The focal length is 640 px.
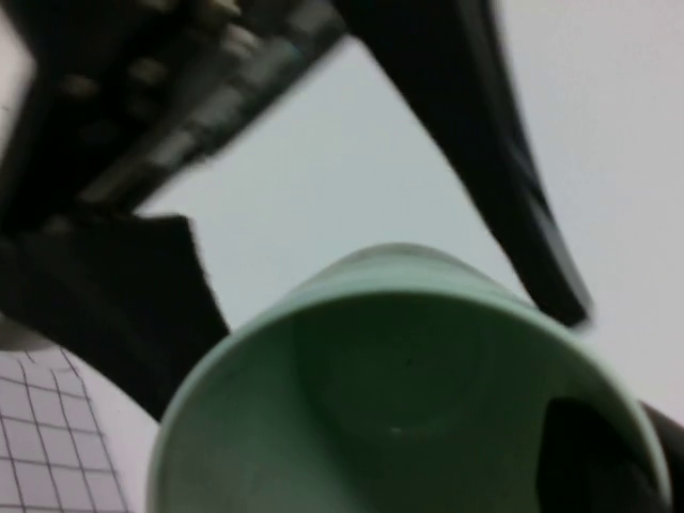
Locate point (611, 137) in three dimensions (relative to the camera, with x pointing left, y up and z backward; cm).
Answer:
(-22.2, 10.1, -52.0)

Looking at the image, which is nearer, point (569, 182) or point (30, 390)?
point (569, 182)

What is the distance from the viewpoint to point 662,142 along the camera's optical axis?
0.506 meters

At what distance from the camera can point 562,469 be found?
0.321 ft

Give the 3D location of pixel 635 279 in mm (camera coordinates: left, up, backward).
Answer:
(-231, -12, -497)

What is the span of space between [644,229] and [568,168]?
0.249 feet

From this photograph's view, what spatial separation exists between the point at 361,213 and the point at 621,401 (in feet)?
1.619

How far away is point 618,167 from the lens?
1.687 ft

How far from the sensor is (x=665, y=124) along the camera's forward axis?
1.665 feet

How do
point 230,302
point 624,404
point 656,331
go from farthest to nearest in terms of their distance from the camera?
point 230,302
point 656,331
point 624,404

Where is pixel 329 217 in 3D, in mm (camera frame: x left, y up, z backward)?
(3, 43, -593)

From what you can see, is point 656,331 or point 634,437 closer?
point 634,437

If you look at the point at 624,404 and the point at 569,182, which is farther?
the point at 569,182

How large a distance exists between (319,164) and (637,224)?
0.903ft

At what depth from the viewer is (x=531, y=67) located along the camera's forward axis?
55.3 cm

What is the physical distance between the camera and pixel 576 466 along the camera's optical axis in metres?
0.089

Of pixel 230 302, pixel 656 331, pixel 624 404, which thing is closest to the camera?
pixel 624 404

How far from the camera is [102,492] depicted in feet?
2.155

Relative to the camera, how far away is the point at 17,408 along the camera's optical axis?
0.649 metres

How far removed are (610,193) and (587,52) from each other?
0.400 ft

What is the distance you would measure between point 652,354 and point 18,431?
0.566 metres

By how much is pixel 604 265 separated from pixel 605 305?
1.22 inches

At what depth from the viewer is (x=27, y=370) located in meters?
0.704
